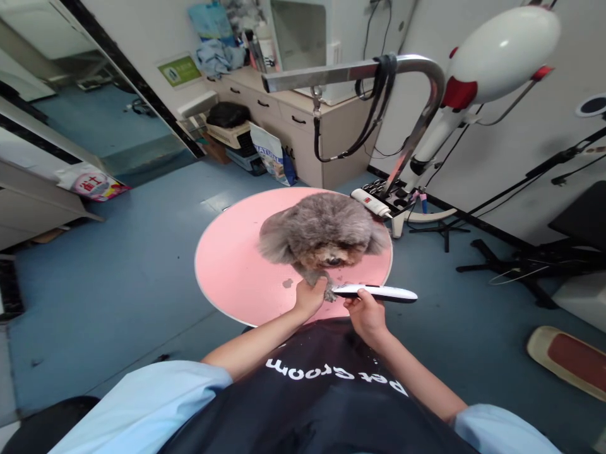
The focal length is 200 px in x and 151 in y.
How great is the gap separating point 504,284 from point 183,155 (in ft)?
11.347

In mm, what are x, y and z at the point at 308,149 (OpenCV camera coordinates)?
(47, -738, 1429)

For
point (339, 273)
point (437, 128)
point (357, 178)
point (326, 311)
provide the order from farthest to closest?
point (357, 178), point (437, 128), point (339, 273), point (326, 311)

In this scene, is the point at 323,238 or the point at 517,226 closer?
the point at 323,238

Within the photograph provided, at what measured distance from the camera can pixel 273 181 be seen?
2.252m

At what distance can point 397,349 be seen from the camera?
337 millimetres

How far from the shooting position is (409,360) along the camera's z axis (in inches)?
12.92

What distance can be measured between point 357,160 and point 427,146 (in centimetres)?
93.8

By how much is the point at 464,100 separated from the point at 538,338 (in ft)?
5.812

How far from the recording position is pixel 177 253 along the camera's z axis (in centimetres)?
177.9

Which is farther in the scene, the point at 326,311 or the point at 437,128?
the point at 437,128

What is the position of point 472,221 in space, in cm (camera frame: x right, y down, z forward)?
(133.5, -6.3, 149.4)

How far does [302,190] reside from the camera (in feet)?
3.264

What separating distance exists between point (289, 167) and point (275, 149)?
286mm

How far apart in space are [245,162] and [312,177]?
0.747 meters

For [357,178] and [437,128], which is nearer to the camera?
[437,128]

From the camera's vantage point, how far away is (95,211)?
88.15 inches

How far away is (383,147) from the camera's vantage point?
1.679m

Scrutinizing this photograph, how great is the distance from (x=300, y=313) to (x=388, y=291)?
191 mm

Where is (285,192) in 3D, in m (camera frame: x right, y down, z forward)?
(-0.084, -0.224, 0.963)

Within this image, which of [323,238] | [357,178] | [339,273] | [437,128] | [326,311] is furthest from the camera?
[357,178]

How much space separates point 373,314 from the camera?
36.2cm

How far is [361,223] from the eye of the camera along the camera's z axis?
1.024 feet
